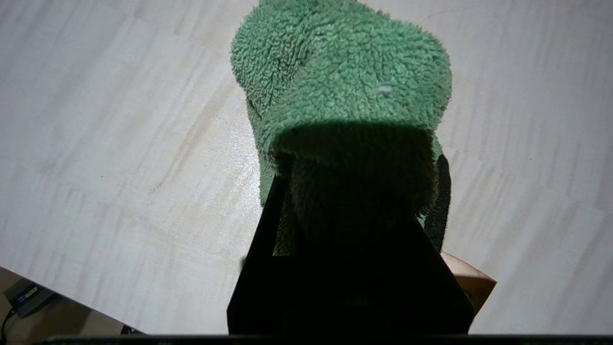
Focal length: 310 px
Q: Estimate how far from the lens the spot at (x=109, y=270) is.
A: The depth is 219 mm.
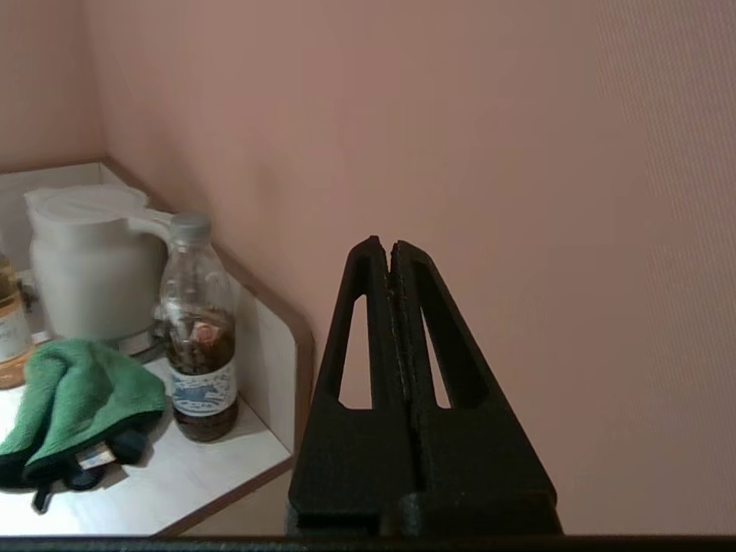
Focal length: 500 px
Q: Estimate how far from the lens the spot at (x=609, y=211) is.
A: The depth is 227 mm.
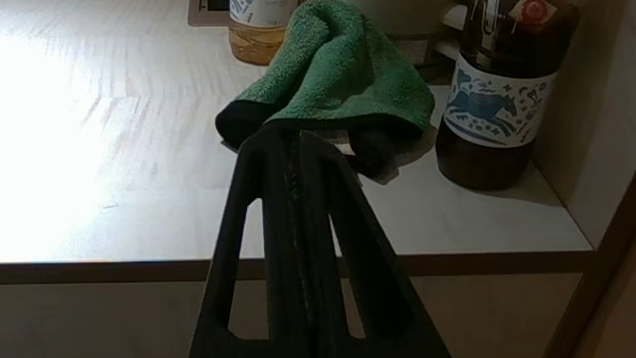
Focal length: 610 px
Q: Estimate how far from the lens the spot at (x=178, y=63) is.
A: The depth is 566 mm.
